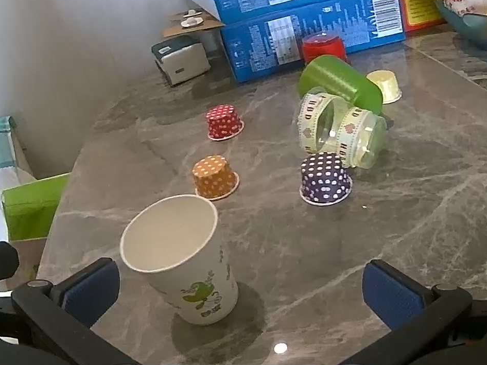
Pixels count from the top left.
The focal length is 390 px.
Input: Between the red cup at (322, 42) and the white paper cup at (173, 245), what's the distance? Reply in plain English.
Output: Just about 0.344 meters.
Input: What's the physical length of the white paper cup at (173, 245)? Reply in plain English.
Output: That's around 0.094 meters.
